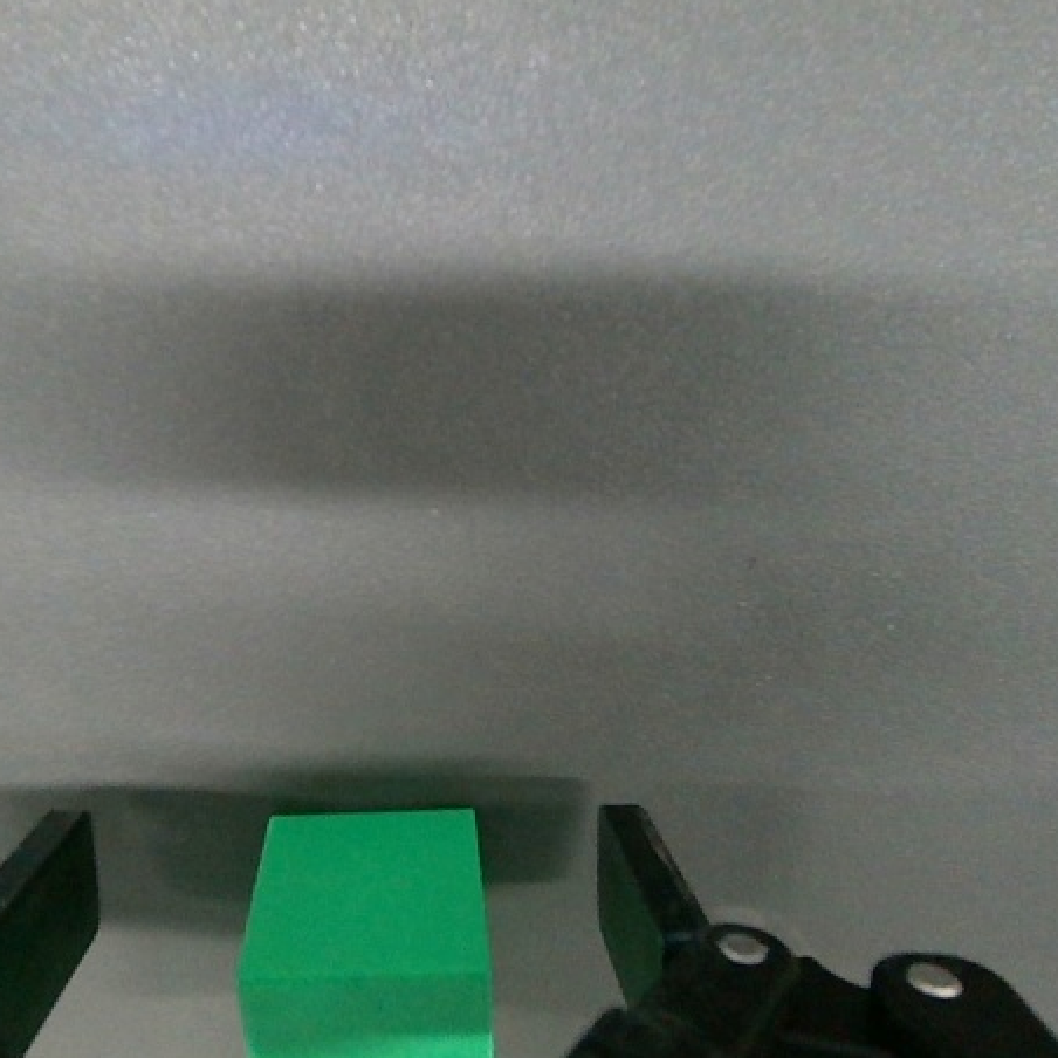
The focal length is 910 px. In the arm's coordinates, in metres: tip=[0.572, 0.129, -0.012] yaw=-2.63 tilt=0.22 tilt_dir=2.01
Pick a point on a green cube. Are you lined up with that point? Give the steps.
Green cube: pixel (366, 986)
Spot straight below the gripper: (350, 872)
Error right in the image: about 0.006 m
Error up in the image: about 0.013 m (measured parallel to the ground, though from here the point appears below the landing spot)
Image right, in the arm's axes = (cos(yaw), sin(yaw)) = (cos(-2.63), sin(-2.63)) = (-0.872, -0.490)
Image up, in the arm's axes = (-sin(yaw), cos(yaw)) = (0.490, -0.872)
Move = error right * image right + error up * image up = 0.006 * (-0.872, -0.490) + 0.013 * (0.490, -0.872) = (0.001, -0.014) m
Goal = tip + move = (0.572, 0.129) + (0.001, -0.014) = (0.573, 0.115) m
Distance to move = sqrt(0.001^2 + (-0.014)^2) = 0.014 m
Lined up (within 0.02 m)? 0.014 < 0.02, so yes
